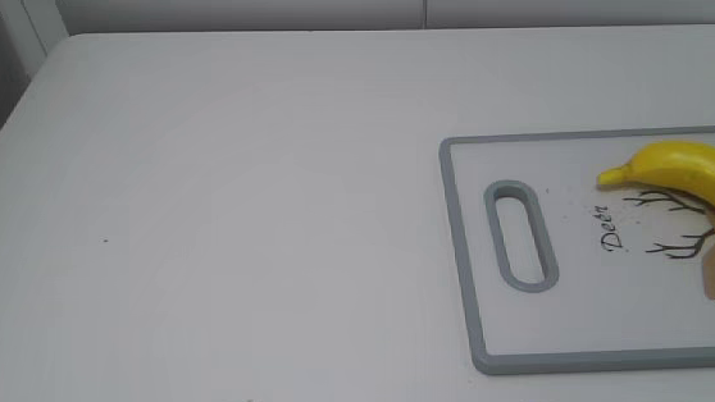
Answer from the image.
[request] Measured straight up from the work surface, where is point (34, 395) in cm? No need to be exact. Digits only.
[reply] 0
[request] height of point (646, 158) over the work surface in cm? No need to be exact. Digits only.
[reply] 3
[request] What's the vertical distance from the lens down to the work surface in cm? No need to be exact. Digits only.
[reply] 33
